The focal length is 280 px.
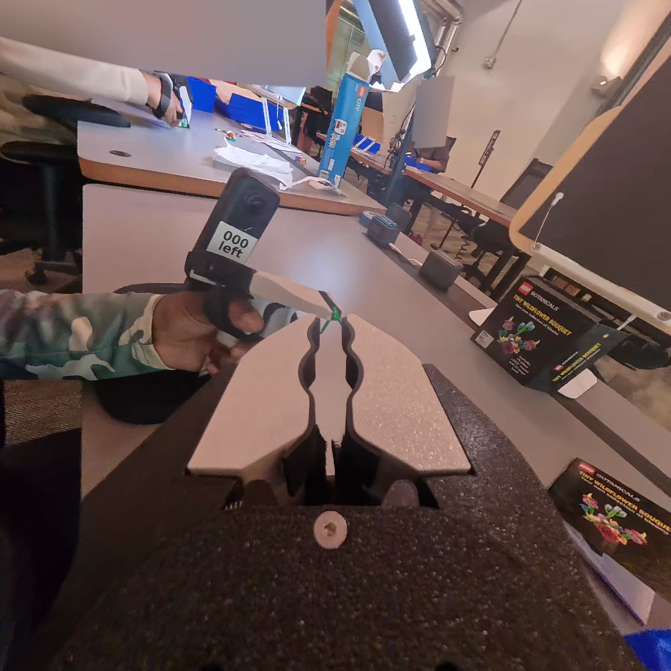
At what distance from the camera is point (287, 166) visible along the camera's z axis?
2.822ft

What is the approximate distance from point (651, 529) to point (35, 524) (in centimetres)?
55.9

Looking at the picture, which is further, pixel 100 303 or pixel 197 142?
pixel 197 142

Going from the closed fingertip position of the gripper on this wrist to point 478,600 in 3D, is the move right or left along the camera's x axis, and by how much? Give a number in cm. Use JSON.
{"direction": "right", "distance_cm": 2.4}

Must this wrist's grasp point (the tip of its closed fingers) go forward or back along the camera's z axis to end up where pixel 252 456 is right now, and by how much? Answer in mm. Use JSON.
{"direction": "back", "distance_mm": 79}

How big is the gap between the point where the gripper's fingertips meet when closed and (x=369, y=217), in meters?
0.753

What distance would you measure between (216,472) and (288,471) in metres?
0.017

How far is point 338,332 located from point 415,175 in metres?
2.067

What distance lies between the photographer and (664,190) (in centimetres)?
39.3

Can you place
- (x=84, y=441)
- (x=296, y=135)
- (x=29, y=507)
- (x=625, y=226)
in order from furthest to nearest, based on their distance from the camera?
(x=296, y=135)
(x=625, y=226)
(x=29, y=507)
(x=84, y=441)

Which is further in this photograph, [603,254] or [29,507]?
[603,254]

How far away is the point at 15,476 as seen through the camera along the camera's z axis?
0.865ft

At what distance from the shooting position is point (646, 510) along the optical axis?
29.2 centimetres

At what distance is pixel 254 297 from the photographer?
0.192 m

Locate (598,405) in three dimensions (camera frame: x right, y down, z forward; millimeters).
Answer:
(440, 118, 470)

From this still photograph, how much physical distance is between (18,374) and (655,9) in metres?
6.155

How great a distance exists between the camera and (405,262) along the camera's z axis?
2.275 feet

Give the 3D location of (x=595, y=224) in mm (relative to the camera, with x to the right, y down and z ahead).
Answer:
(407, -174, 441)

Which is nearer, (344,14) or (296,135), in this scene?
(296,135)

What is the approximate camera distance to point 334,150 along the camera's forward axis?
2.668 feet

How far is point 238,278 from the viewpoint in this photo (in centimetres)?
18.2

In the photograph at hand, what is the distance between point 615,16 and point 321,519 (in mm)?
5773

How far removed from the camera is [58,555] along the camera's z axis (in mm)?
230

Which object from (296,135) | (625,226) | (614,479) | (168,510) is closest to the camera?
(168,510)

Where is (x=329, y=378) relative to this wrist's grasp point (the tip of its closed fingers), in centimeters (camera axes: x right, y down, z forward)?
(-0.6, 5.8, 18.6)

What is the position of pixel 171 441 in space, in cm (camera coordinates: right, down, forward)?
(-4.0, 2.6, 6.9)

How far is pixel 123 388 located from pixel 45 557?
0.143 meters
